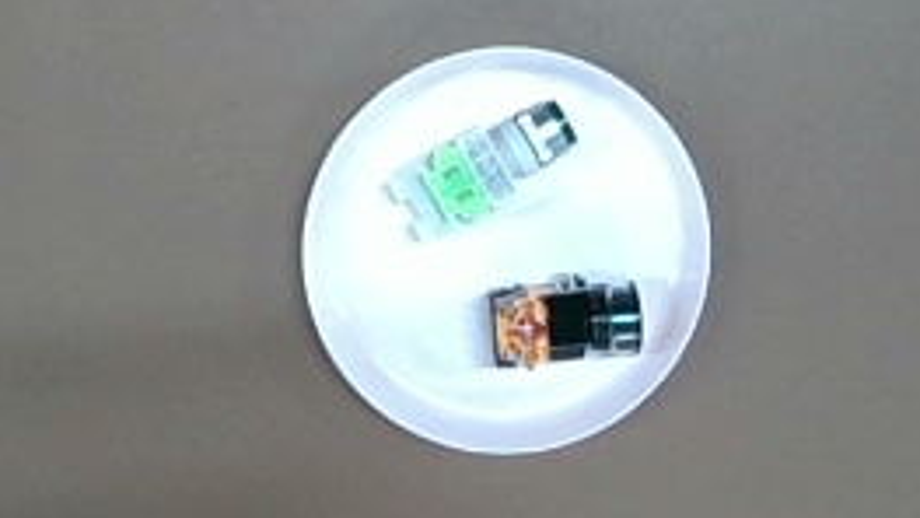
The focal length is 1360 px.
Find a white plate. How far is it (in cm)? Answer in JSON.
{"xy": [617, 208], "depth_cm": 62.1}
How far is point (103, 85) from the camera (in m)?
0.616
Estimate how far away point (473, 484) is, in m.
0.640
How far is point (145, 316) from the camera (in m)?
0.629
